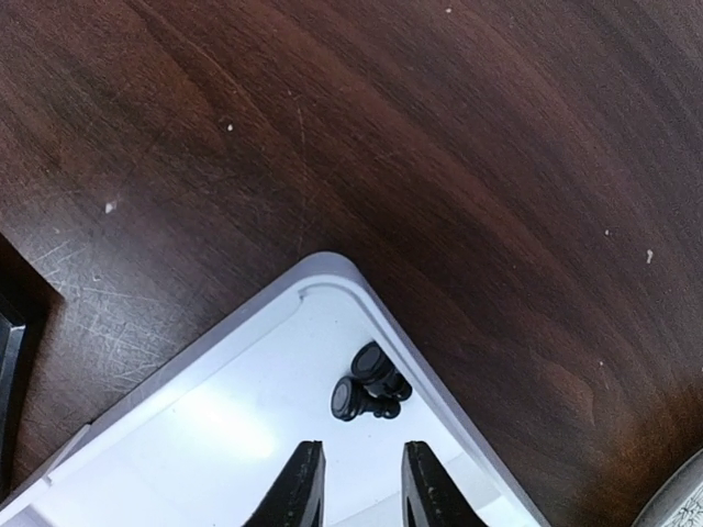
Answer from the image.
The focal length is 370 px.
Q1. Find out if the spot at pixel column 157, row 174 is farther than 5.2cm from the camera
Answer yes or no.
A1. yes

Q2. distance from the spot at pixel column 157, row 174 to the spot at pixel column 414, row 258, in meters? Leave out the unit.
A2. 0.093

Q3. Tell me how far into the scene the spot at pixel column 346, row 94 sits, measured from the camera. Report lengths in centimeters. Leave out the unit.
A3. 11.4

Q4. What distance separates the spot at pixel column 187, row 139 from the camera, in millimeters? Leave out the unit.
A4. 112

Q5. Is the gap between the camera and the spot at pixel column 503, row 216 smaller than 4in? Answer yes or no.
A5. no

